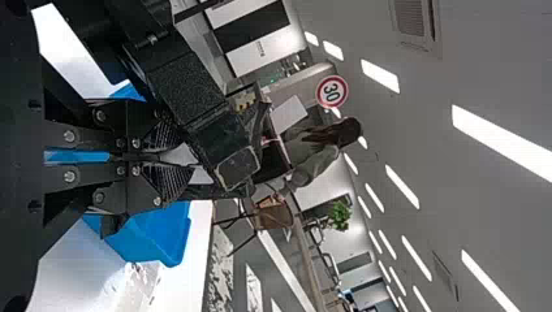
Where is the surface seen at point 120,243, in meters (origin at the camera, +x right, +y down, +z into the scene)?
(-0.225, 0.126, 0.396)

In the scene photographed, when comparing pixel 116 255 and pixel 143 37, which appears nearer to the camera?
pixel 143 37

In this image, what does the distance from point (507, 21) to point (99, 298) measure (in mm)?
2677

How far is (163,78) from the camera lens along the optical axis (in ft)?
0.559

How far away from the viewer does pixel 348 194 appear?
8308 mm

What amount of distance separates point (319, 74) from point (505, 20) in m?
4.805

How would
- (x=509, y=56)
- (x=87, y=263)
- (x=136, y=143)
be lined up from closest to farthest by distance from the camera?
1. (x=136, y=143)
2. (x=87, y=263)
3. (x=509, y=56)

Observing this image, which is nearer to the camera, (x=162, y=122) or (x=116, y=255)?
(x=162, y=122)

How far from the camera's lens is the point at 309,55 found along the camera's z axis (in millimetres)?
7644

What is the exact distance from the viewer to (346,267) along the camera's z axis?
8.368 meters

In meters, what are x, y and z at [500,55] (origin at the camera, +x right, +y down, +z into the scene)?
(1.669, -0.756, 2.119)

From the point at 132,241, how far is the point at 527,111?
2.704 metres

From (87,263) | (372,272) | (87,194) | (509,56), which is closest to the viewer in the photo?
(87,194)

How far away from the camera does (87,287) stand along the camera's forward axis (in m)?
0.346

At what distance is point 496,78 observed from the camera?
2241 mm

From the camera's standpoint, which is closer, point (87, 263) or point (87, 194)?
point (87, 194)

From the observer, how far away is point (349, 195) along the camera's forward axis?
327.76 inches

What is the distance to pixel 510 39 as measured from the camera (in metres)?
1.993

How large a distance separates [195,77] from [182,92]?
0.013 meters

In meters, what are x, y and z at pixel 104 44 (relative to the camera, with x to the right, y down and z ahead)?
(-0.120, -0.076, 0.193)

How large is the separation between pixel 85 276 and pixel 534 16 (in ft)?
8.436

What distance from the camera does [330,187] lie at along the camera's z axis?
26.895 ft

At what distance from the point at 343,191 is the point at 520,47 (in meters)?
6.596
